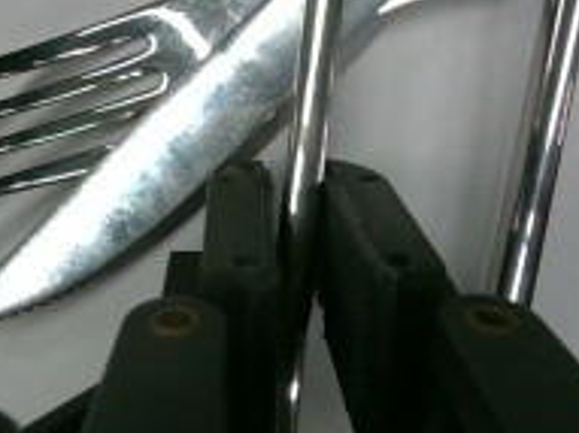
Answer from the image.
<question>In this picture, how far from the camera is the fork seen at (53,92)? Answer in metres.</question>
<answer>0.104 meters</answer>
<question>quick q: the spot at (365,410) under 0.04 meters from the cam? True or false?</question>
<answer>false</answer>
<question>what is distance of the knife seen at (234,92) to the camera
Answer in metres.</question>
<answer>0.101 meters</answer>
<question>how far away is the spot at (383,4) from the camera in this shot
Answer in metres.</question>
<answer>0.102 meters</answer>
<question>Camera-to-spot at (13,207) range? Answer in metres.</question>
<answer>0.108 meters</answer>
